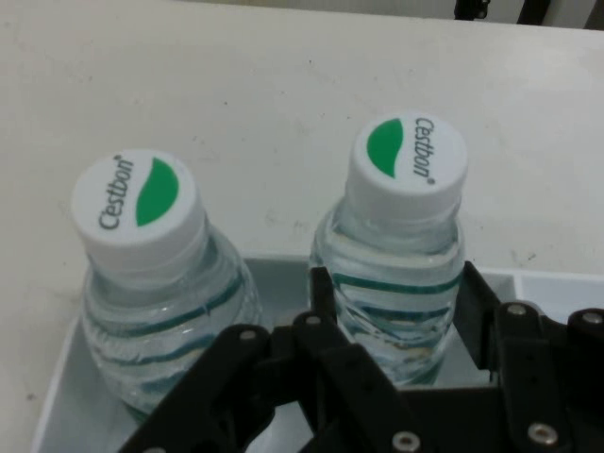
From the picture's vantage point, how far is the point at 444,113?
1.497 feet

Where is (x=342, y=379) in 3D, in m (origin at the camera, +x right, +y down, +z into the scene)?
(0.008, 0.029, 0.109)

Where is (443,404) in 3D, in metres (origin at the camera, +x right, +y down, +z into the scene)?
(0.028, 0.035, 0.113)

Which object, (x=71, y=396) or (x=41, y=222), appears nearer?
(x=71, y=396)

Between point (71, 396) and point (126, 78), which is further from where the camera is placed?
point (126, 78)

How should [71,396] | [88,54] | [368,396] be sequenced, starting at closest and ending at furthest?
[368,396] < [71,396] < [88,54]

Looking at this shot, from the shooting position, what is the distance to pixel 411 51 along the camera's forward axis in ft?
1.663

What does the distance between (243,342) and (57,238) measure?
0.284 meters

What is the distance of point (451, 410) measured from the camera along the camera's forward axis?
0.365 feet

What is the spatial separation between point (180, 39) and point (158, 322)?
0.396 meters

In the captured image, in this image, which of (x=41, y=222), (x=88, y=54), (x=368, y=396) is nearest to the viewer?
(x=368, y=396)

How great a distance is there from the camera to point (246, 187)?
16.06 inches

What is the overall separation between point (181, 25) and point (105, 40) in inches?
2.69

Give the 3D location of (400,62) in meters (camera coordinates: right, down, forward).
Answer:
(0.085, -0.142, 0.497)

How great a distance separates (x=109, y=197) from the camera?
152 millimetres

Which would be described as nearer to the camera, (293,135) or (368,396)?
(368,396)

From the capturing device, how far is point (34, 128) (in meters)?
0.438

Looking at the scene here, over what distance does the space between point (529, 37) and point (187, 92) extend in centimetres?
31.2

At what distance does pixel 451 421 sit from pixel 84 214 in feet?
0.333

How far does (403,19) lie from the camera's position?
53.8 cm

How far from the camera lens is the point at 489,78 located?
0.485 metres

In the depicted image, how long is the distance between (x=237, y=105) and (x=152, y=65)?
8.8 cm

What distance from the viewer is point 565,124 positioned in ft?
1.481
